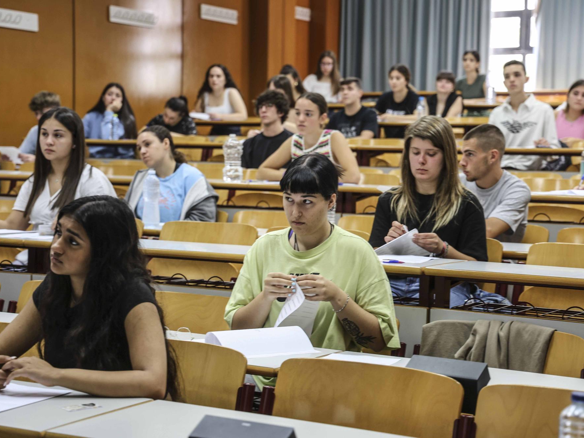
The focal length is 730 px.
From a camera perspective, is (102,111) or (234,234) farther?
(102,111)

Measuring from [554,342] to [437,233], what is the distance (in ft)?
3.05

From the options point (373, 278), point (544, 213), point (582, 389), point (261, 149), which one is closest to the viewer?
point (582, 389)

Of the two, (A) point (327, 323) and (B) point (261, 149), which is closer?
(A) point (327, 323)

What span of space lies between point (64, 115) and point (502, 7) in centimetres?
1012

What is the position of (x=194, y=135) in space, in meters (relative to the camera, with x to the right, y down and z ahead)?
(-1.01, -0.86, 7.48)

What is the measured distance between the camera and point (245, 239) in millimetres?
3602

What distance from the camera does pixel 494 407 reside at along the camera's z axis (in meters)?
1.56

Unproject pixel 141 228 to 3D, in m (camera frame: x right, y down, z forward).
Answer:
(-0.79, 0.05, 3.80)

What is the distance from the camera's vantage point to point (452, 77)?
8451 millimetres

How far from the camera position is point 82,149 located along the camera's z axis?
3646 millimetres

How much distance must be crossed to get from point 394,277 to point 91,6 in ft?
22.8

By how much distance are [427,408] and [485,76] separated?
345 inches

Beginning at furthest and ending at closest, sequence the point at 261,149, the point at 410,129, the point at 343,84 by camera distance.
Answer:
1. the point at 343,84
2. the point at 261,149
3. the point at 410,129

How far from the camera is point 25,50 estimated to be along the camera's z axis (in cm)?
797

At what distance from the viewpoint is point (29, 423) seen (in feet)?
4.70

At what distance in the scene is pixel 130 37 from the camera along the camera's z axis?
9.21 metres

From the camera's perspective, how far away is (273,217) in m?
4.08

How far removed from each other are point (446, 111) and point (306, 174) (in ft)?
21.4

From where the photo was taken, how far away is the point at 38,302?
1884 millimetres

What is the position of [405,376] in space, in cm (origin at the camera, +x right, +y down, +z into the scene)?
(26, 35, 163)

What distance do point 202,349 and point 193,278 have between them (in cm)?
157

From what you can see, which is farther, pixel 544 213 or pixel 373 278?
pixel 544 213
